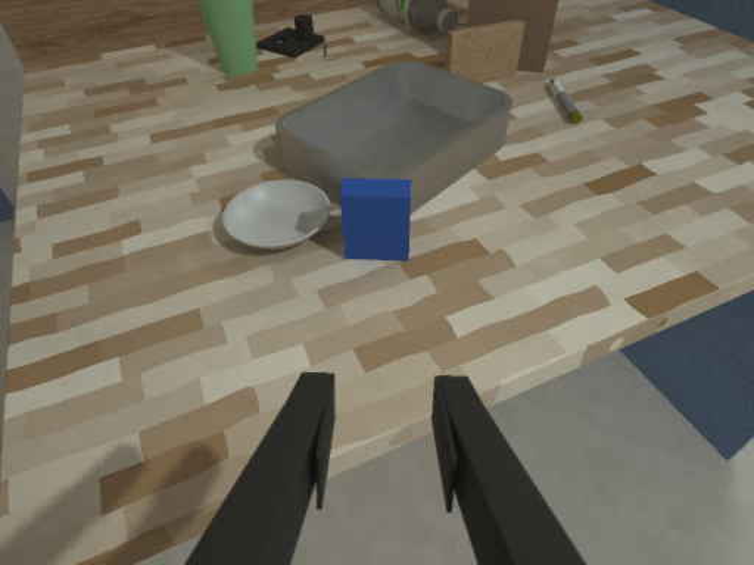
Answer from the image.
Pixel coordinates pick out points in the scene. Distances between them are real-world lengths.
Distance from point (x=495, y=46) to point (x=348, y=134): 9.3 inches
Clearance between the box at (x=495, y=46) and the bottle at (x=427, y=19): 4.7 inches
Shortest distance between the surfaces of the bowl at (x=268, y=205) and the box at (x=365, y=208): 0.8 inches
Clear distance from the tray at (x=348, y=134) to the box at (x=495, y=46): 1.9 inches
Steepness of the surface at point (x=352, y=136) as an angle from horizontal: 0 deg
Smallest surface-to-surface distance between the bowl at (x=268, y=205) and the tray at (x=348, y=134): 0.5 inches
